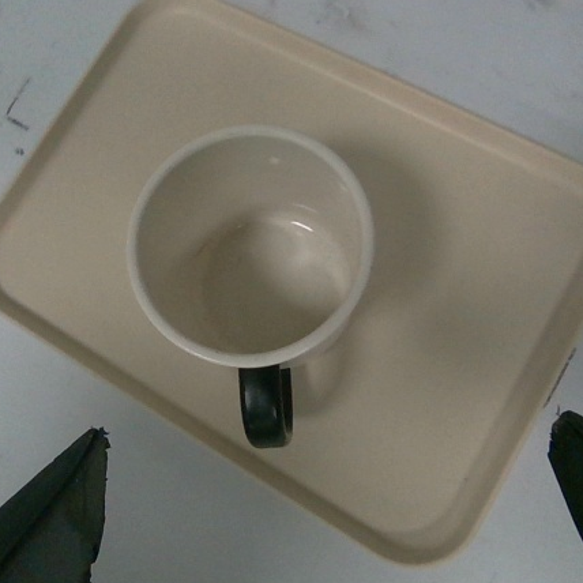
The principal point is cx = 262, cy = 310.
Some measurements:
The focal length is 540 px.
**Estimate the position of the handle with respect to the gripper's fingertips: three numbers x, y, z in millimetres, camera axes x right, y down, z forward.**
(-6, 7, 112)

**What is the camera-relative position of the mug, in millimetres, with the axes x right, y down, z forward?**
(-6, -46, 303)

